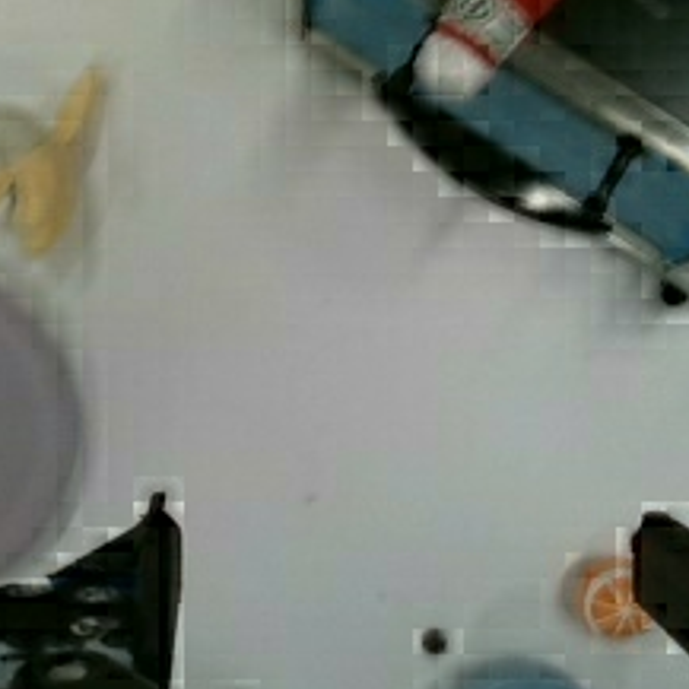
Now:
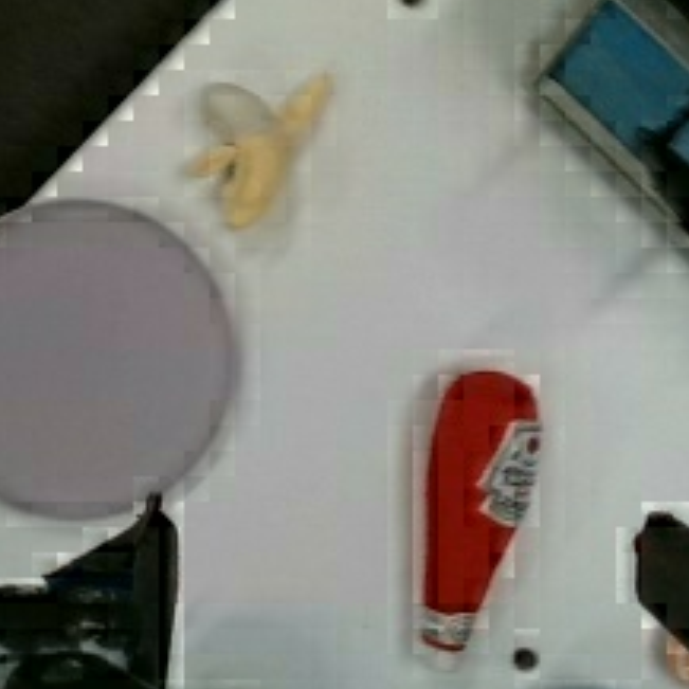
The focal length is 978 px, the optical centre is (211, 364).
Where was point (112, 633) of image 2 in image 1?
on the gripper
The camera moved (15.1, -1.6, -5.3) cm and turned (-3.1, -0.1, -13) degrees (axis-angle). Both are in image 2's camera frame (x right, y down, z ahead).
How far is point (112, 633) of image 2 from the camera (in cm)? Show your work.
In image 1: it moves with the camera, so can't triangulate
Estimated depth ≈ 11.3 cm
